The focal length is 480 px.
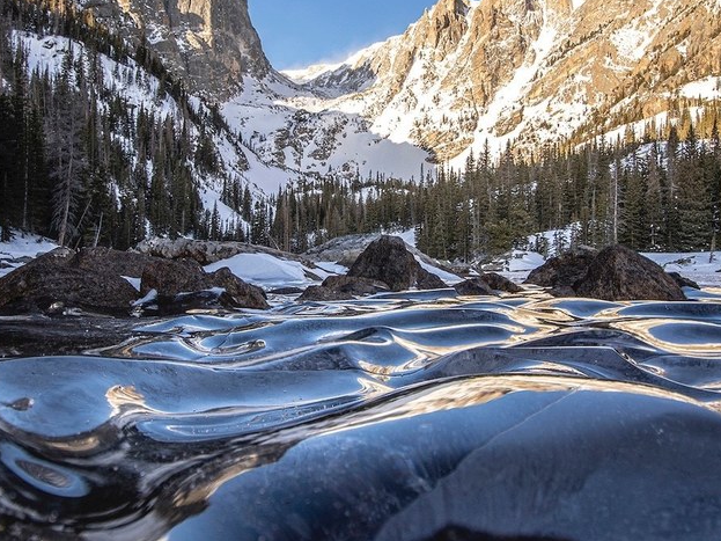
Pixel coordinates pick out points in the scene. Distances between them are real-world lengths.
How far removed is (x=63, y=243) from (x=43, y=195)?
6.74 m

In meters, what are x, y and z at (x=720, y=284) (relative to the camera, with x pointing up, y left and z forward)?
(-0.44, -11.20, 14.78)

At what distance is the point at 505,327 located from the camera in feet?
12.9

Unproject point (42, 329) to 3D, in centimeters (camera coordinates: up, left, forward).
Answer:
(-48, 256, 393)

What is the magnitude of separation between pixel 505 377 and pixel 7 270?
50.7ft

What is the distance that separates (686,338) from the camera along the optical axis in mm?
3169

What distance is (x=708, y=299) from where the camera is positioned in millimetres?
7801

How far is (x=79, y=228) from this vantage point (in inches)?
1286

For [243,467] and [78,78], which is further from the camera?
[78,78]

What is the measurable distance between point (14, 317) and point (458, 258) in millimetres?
58354

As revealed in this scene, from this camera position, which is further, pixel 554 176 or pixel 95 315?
pixel 554 176

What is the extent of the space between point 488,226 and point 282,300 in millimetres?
38706

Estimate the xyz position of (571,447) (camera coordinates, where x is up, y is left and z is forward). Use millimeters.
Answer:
(-356, -423, 959)

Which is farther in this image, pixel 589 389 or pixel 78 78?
pixel 78 78

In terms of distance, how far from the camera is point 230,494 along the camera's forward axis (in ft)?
2.94

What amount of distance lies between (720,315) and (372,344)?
320 cm

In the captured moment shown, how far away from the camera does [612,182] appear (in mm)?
46241

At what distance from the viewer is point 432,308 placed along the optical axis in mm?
4726

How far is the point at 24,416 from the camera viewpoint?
127cm

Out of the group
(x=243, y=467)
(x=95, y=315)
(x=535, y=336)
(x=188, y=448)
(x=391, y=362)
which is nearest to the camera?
(x=243, y=467)

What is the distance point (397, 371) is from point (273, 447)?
4.49 feet

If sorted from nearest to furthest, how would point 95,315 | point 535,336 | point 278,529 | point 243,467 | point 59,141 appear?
point 278,529, point 243,467, point 535,336, point 95,315, point 59,141

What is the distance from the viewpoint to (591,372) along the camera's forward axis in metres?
2.14
